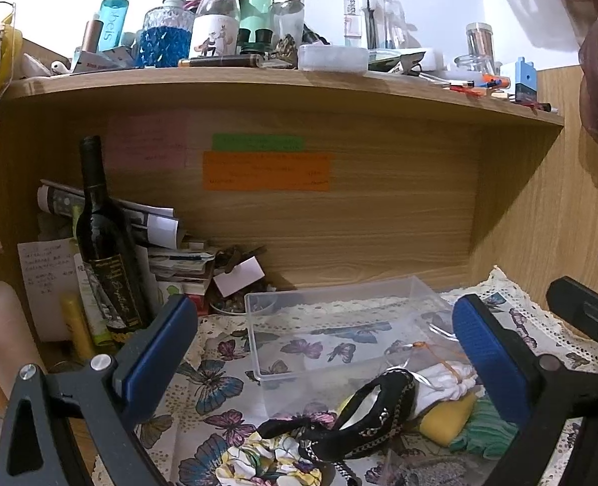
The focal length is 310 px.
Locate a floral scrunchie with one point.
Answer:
[266,472]

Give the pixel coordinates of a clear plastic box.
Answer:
[341, 332]

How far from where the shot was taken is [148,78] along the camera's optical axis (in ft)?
0.735

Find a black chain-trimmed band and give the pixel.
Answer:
(376, 412)

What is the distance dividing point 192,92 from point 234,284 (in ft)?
0.892

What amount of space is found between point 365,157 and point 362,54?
277mm

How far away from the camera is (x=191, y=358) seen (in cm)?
34.3

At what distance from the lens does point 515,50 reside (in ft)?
1.320

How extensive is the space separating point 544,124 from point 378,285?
36.0 cm

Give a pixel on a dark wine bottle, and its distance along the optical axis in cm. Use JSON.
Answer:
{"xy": [106, 247], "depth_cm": 29.2}

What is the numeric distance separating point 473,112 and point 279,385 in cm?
39.3

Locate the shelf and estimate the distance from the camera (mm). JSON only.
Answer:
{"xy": [276, 82], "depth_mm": 246}

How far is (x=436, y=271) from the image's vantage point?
23.25 inches

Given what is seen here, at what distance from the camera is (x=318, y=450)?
196mm

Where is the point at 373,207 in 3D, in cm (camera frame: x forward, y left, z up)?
(52.7, -13.1, 6.1)

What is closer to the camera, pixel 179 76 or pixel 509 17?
pixel 179 76

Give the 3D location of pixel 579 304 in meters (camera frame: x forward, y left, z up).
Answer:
(0.089, -0.119, -0.032)

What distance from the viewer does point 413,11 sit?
0.437 metres

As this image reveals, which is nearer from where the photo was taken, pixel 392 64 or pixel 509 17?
pixel 392 64

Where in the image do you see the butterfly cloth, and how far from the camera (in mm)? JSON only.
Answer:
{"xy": [206, 392], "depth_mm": 317}

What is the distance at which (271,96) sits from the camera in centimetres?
32.4

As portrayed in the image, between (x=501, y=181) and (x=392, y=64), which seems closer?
(x=392, y=64)

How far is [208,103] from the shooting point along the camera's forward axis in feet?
1.230
